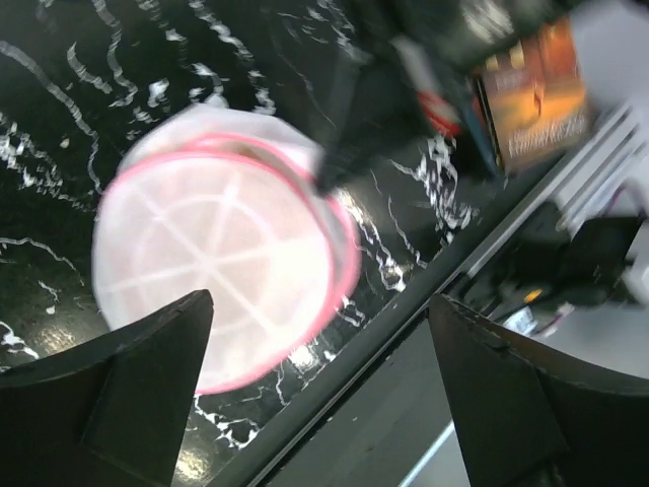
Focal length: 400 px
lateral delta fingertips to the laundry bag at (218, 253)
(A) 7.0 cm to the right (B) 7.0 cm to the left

(B)

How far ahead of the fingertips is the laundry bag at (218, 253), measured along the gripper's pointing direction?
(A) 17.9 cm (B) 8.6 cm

(B)

